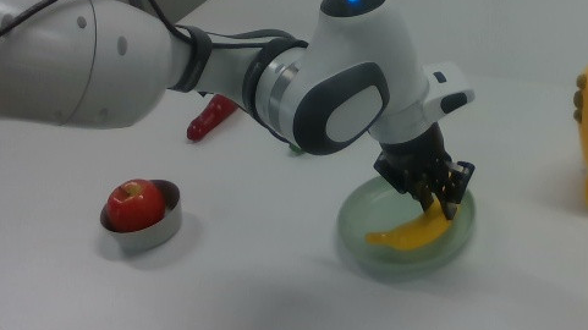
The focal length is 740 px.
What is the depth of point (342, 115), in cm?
73.2
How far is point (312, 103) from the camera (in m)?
0.718
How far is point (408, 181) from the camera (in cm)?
93.2
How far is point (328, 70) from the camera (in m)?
0.729
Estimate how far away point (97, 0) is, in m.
0.572
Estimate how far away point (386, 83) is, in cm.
77.4
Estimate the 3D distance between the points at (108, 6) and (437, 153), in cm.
42.9
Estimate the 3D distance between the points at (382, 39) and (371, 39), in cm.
1.3
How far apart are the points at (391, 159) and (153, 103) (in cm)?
34.0
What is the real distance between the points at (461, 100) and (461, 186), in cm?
11.8
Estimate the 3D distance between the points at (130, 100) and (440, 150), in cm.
40.5
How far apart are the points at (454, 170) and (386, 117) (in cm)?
13.3
